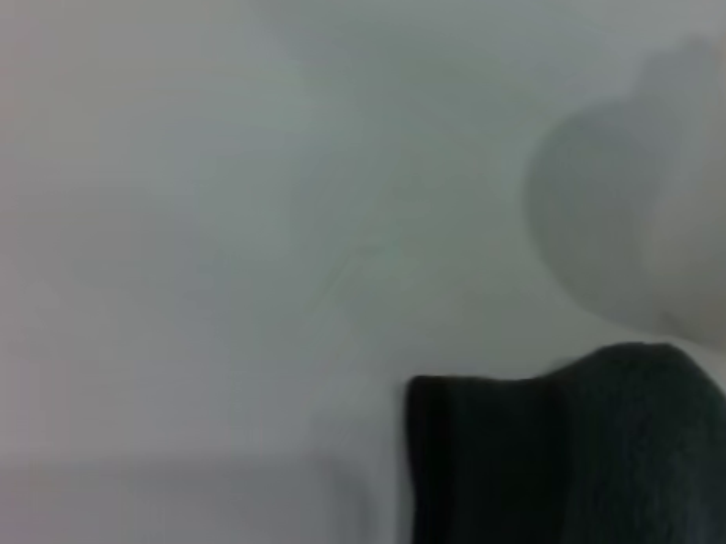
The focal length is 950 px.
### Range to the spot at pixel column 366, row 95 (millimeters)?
263 mm.

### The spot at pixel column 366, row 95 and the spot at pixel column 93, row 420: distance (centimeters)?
11.1 cm.

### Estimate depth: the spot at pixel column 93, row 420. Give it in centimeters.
22.2 cm.

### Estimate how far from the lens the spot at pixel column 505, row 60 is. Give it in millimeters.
272 mm.

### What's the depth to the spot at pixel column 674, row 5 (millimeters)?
285 mm.

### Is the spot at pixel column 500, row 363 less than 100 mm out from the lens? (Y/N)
N.

